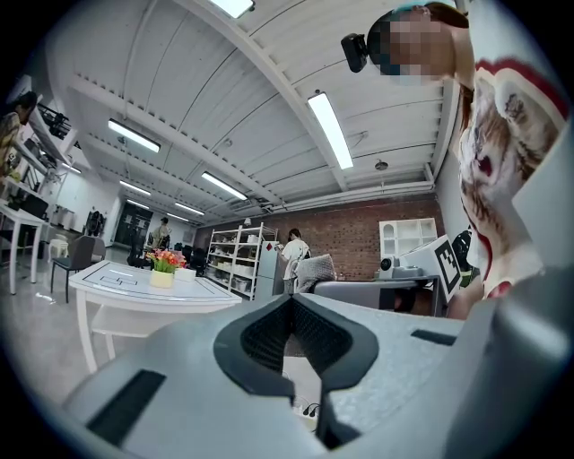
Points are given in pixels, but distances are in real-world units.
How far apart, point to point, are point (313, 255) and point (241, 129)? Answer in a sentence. I get 2.98 m.
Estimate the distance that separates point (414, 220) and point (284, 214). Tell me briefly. Somewhere around 3.25 m.
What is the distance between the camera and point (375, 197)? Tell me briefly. 2.64 m.
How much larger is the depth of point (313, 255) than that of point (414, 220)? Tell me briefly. by 1.21 m
